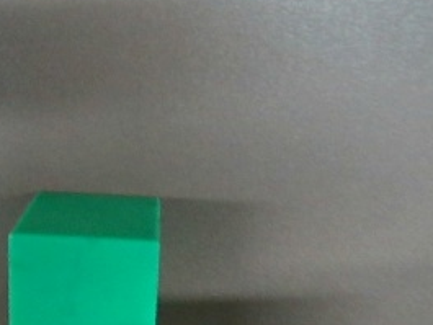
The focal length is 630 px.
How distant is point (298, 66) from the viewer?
0.174 meters

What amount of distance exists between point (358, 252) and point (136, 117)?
2.98 inches

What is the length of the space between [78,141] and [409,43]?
0.305ft

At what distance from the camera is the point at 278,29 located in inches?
6.73

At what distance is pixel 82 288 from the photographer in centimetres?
14.8

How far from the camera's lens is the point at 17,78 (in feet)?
0.550

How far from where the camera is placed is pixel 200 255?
0.185 m

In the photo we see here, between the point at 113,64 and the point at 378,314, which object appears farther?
the point at 378,314

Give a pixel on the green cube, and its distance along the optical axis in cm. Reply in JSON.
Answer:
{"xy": [87, 281], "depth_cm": 14.8}

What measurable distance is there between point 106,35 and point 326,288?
0.097m

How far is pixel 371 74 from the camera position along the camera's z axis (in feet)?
0.578

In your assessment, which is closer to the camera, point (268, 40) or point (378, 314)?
point (268, 40)

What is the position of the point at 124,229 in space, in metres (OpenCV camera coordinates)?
(-0.022, 0.016, 0.153)

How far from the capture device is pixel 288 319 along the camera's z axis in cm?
19.3

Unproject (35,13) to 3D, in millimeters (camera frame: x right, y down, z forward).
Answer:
(-48, -40, 164)

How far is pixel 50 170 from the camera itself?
0.175 meters

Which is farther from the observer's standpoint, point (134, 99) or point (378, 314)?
point (378, 314)

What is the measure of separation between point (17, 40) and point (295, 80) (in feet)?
0.249
